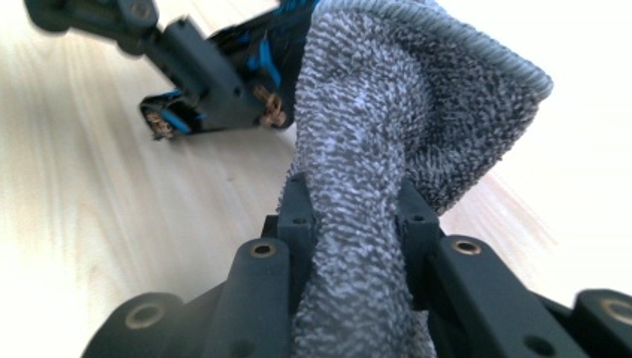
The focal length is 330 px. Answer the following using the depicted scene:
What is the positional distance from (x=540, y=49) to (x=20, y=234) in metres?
0.388

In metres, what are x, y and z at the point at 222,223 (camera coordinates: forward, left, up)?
(0.178, 0.051, -0.024)

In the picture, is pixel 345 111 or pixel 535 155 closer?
pixel 345 111

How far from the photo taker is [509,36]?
0.282 m

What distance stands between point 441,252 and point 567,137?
215 mm

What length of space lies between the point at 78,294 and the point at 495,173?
240mm

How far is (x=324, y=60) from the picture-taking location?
0.282 feet

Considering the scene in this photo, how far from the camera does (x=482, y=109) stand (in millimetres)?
88

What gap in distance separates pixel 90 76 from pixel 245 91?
19.1 centimetres

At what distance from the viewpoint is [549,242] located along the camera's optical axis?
0.179m

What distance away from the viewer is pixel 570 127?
0.226 m

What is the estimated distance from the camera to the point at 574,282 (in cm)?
16.8

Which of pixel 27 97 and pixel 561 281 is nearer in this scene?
pixel 561 281

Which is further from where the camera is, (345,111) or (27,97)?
(27,97)

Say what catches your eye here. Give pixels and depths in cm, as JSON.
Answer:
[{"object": "folded grey terry cloth", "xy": [388, 127], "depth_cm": 8.6}]

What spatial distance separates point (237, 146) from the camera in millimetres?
206

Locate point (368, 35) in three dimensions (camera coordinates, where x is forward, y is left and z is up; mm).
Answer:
(85, -14, 38)

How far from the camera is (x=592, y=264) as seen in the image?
0.568 ft
